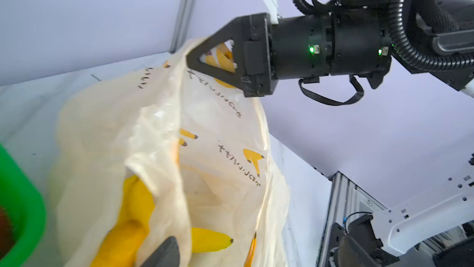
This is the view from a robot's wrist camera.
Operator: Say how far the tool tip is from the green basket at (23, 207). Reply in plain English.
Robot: Close to 31.7 centimetres.
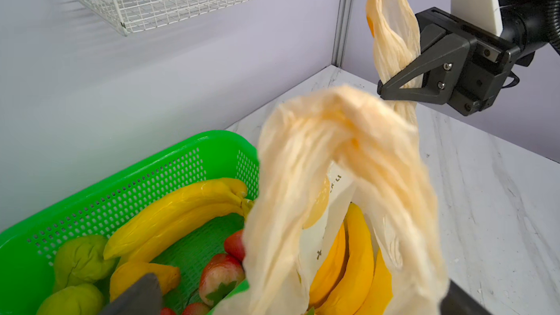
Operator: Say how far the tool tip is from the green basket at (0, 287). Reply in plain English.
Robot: Close to 42.8 centimetres.
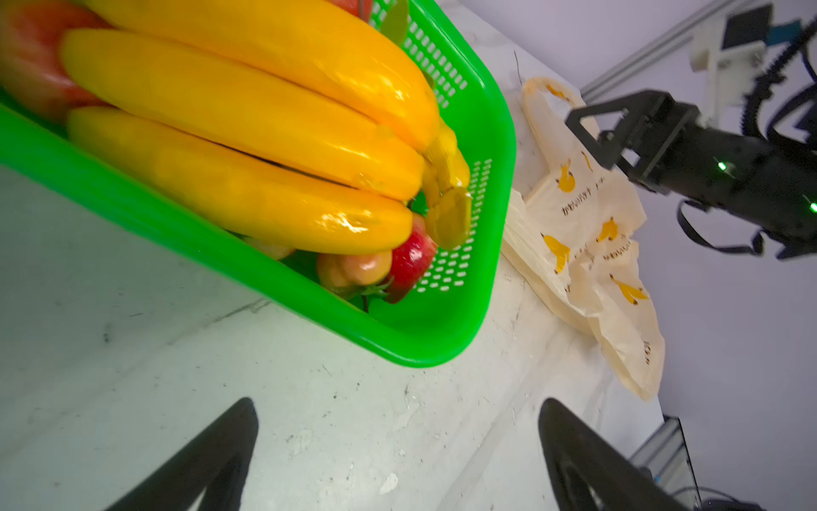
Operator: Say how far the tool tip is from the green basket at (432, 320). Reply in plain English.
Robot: Close to 10.8 centimetres.
